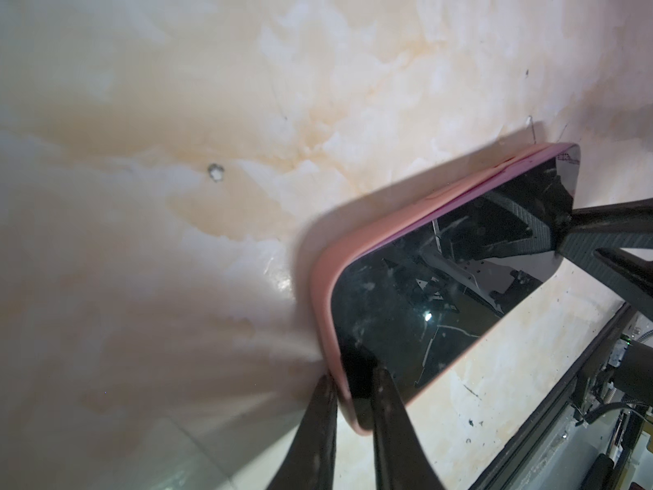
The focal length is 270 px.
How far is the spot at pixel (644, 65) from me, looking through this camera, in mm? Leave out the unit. 185
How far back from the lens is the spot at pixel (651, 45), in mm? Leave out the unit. 182
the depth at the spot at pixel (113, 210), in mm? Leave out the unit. 58
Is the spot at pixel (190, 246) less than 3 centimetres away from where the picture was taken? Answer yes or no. no
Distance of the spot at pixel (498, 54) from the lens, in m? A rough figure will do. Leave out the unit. 0.10
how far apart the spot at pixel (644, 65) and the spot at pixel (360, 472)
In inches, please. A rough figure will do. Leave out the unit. 13
